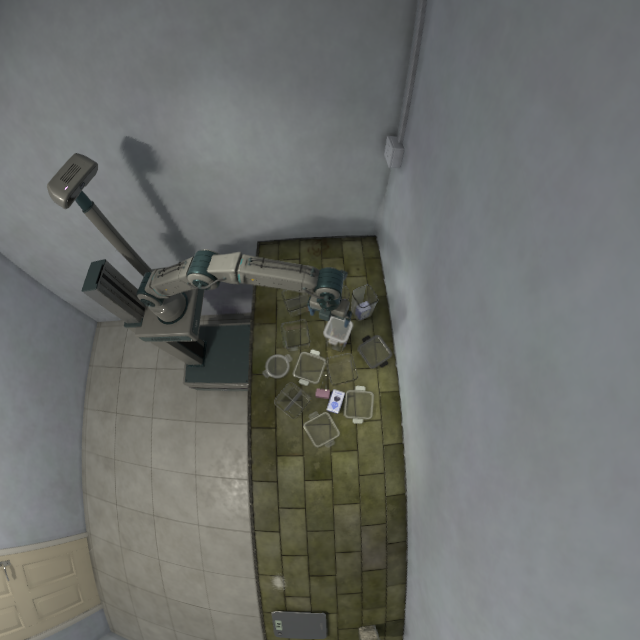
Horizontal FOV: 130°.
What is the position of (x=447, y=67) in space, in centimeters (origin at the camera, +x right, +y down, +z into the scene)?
(27.0, -53.6, 38.2)

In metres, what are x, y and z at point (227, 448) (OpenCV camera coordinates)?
(-0.647, 0.898, 1.758)

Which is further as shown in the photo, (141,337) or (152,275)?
(141,337)

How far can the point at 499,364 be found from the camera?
1.312 feet

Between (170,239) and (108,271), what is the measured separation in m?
0.481

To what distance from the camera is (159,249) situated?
1334 millimetres

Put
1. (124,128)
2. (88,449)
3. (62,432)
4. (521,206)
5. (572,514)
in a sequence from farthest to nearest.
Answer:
(88,449), (62,432), (124,128), (521,206), (572,514)

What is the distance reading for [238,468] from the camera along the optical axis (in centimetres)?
170.3

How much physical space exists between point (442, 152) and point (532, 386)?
1.708 feet

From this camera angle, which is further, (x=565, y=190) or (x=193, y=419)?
(x=193, y=419)

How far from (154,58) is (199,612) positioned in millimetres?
3171

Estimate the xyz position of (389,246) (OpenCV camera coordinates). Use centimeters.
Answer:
(29.0, -30.6, 112.4)

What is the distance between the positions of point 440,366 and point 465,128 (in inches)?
21.63

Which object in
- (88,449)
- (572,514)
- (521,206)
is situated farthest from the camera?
(88,449)

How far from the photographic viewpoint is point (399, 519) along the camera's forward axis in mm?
863

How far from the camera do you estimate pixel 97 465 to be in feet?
5.421

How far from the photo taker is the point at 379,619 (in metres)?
0.669

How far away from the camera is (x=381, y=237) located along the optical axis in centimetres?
125.9

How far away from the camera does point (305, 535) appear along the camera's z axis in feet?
2.796

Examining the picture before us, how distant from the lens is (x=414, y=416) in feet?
2.851

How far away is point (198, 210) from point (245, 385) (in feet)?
3.506

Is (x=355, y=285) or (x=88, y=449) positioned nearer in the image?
(x=355, y=285)

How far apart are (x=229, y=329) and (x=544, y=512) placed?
185.4 centimetres
